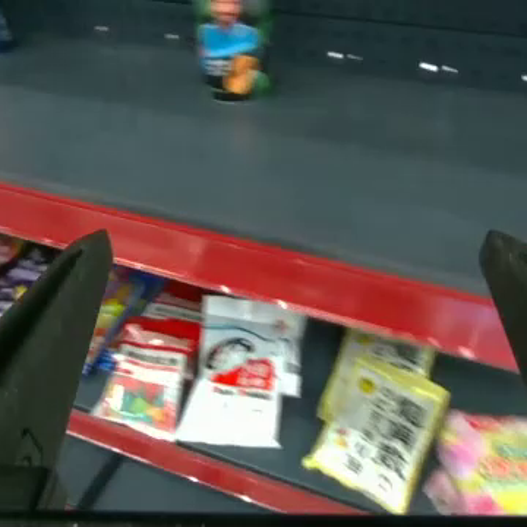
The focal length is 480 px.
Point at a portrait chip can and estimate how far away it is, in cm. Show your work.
Position in the image: (233, 21)
Opposite edges: (198, 51), (267, 51)
Size in pixels = 267 − 198 = 69 px
Physical size ≈ 6.4 cm
Distance from the camera = focal length × physical size ÷ size in pixels = 480 × 6.4 ÷ 69 = 44.5 cm
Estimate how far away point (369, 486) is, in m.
0.605
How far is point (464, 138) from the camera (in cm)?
42.7
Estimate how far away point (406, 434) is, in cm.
65.0
